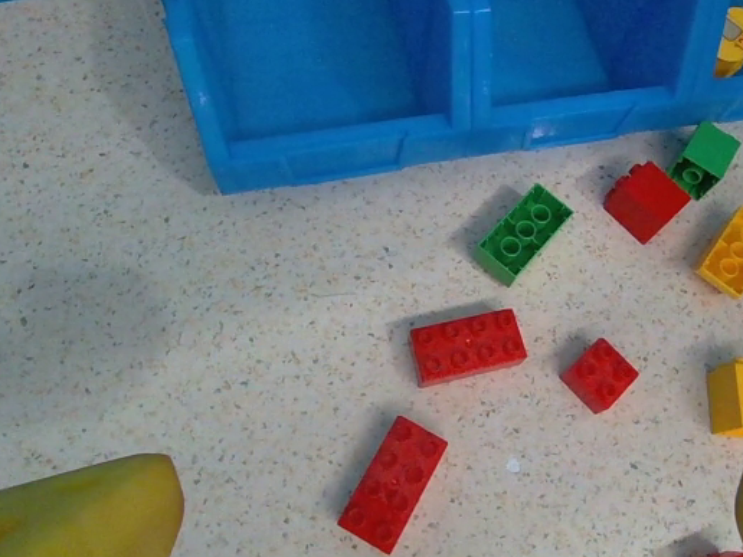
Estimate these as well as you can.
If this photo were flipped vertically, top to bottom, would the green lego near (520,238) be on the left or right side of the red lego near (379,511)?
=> right
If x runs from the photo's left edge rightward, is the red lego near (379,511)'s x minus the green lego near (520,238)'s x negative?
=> yes
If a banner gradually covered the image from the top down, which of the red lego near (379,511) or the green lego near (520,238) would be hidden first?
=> the green lego
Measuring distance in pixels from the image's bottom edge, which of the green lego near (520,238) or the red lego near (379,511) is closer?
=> the red lego
